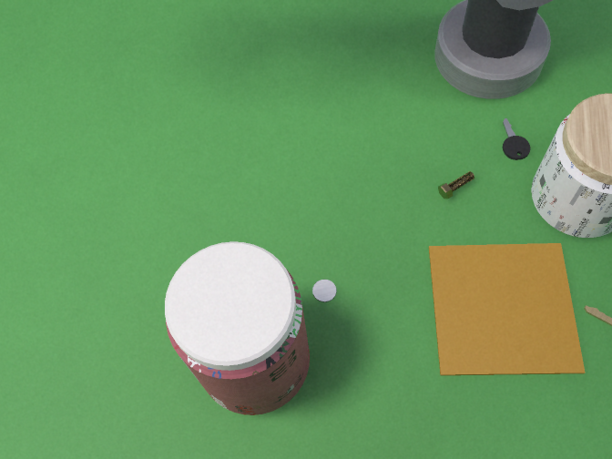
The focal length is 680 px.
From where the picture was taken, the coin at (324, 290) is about 56 cm away.
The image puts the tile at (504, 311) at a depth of 54 cm.
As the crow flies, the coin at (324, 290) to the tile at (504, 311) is 14 cm.
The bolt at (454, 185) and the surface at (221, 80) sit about 25 cm from each other.
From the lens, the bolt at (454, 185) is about 59 cm away.
